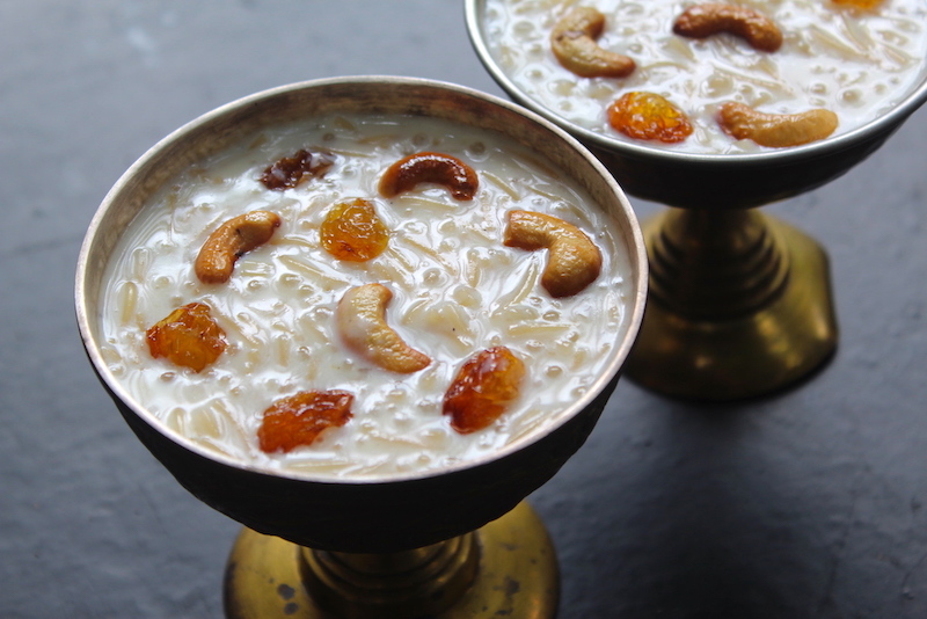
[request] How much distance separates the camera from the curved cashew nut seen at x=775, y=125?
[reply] Approximately 0.340 meters
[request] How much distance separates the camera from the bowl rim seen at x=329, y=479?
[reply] Approximately 0.256 meters
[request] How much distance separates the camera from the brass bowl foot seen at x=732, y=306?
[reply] Approximately 0.421 meters
